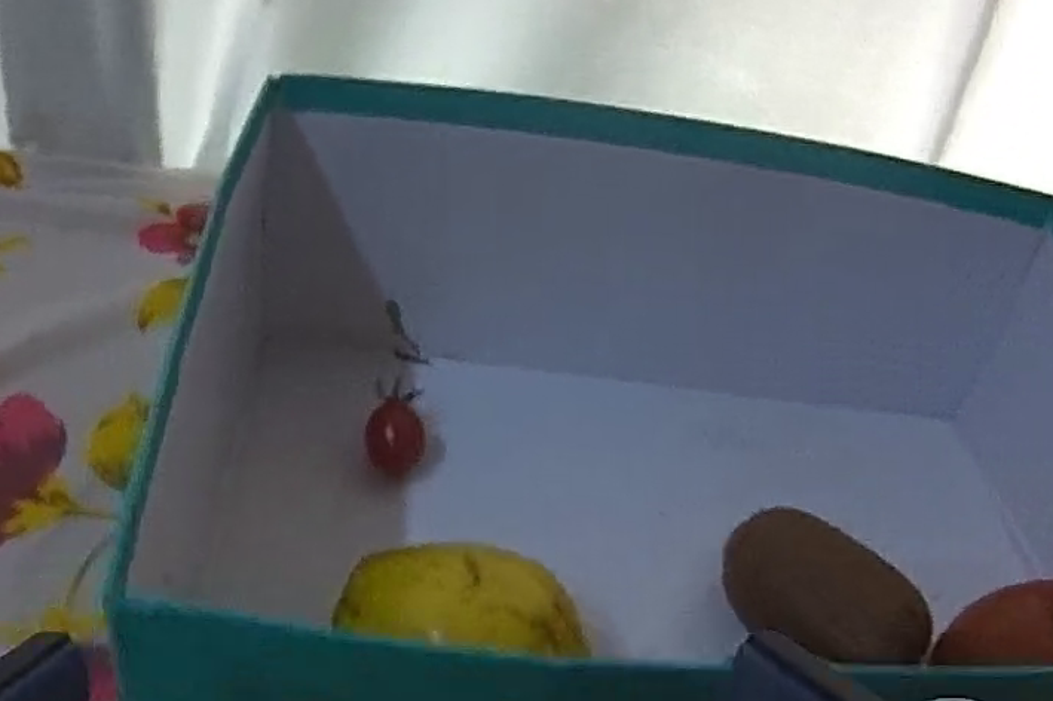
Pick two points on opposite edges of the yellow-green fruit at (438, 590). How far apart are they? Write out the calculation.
Physical size ≈ 5.6 cm
Endpoints: (348, 581), (575, 606)
Size in pixels = √((575 − 348)² + (606 − 581)²) = 228 px
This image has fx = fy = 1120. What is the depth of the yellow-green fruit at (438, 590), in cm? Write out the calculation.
Depth = focal length × physical size / size in pixels = 1120 × 5.6 / 228 = 27.5 cm
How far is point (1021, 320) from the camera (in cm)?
36.8
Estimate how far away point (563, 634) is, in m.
0.260
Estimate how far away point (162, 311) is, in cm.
40.8
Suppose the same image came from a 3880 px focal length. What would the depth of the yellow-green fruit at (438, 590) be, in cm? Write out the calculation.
Depth = focal length × physical size / size in pixels = 3880 × 5.6 / 228 = 95.3 cm
